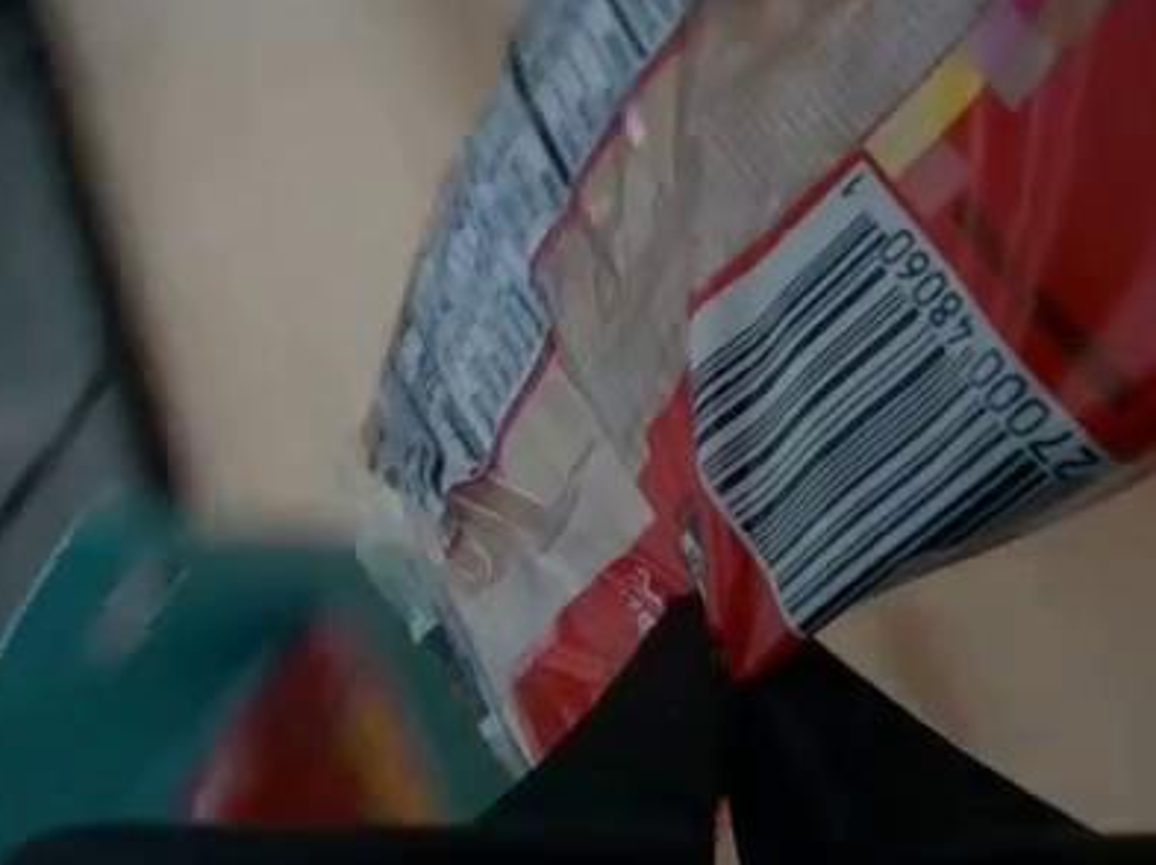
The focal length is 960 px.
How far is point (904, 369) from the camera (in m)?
0.09
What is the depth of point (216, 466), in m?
0.43
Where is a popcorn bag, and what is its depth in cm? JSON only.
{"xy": [1104, 210], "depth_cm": 8.0}
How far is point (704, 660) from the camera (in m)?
0.09
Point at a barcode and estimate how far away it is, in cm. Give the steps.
Pixel: (889, 442)
Opposite edges: (731, 521), (984, 315)
Size in pixels = √((984 - 731)² + (521 - 315)²) = 326 px
True size ≈ 3.1 cm
Depth = focal length · true size / size in pixels = 960 · 3.1 / 326 = 9.1 cm
